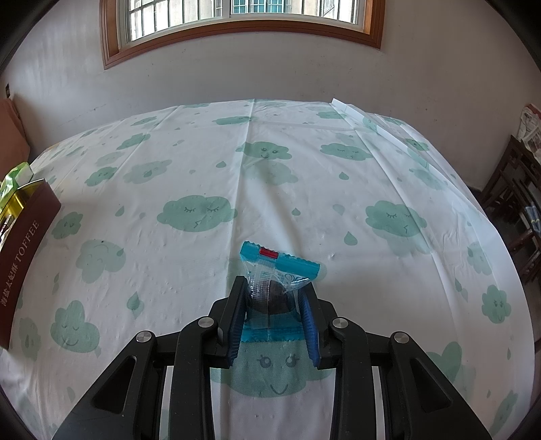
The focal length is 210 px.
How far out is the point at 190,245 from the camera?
0.149 m

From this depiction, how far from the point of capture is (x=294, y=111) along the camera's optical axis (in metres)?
0.344

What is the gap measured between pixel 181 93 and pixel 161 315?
1168 mm

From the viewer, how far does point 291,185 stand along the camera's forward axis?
0.195m

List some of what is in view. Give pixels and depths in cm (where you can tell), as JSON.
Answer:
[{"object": "blue-edged clear packet", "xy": [276, 278]}, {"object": "worktop", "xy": [203, 162], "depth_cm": 22.1}]

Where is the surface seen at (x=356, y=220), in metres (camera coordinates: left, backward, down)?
(-0.074, -0.170, -0.008)

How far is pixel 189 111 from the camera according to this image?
1.173 feet

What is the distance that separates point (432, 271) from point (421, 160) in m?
0.172

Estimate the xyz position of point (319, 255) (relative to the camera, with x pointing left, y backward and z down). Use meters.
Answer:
(-0.035, -0.147, 0.018)

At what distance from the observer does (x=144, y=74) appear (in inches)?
29.54

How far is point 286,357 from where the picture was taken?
10.2 cm

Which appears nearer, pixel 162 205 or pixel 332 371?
pixel 332 371

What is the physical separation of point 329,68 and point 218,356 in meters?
1.136

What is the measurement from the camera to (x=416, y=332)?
105 millimetres

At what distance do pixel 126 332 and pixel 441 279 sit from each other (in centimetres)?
24.4

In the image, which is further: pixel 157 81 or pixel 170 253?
pixel 157 81

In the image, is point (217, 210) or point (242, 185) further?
point (242, 185)

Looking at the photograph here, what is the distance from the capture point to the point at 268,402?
8.4cm
